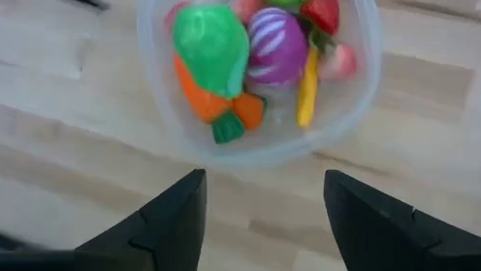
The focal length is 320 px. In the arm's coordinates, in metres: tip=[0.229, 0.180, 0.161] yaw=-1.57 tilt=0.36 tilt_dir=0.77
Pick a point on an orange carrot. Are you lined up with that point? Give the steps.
Orange carrot: pixel (217, 105)
Spot straight below the gripper: (306, 133)
Offset right in the picture ≈ -0.067 m
Offset up in the picture ≈ 0.024 m
Picture right, in the arm's axes = (cos(yaw), sin(yaw)) = (cos(-1.57), sin(-1.57)) = (0.001, -1.000)
Picture up, in the arm's axes = (-sin(yaw), cos(yaw)) = (1.000, 0.001)
Move = offset right * picture right + offset up * picture up = -0.067 * (0.001, -1.000) + 0.024 * (1.000, 0.001) = (0.024, 0.067) m
New position = tip + move = (0.229, 0.180) + (0.024, 0.067) = (0.253, 0.247) m
Length of the move = sqrt(0.024^2 + 0.067^2) = 0.071 m
Lined up (within 0.02 m)? 0.071 >= 0.02, so no
